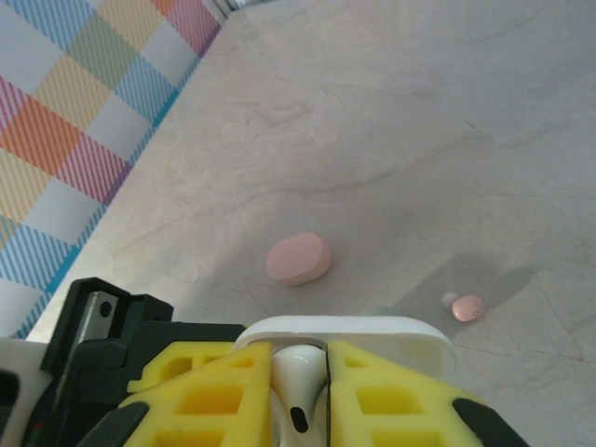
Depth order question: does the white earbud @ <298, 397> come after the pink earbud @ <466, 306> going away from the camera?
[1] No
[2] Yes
[1]

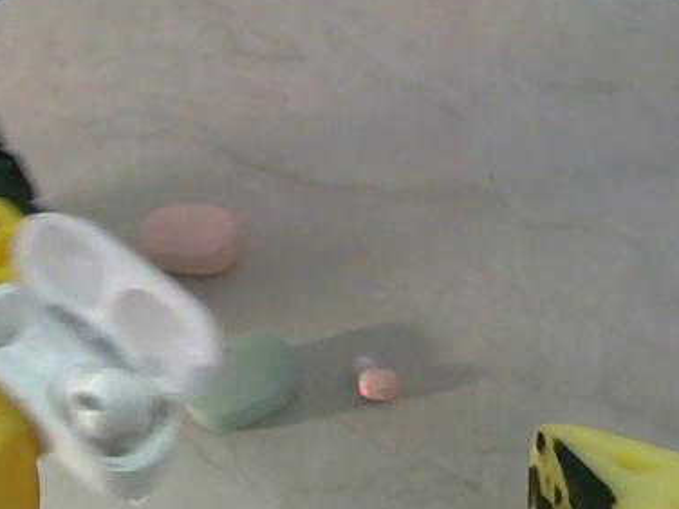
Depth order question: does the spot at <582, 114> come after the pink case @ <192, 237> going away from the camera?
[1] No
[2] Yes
[2]

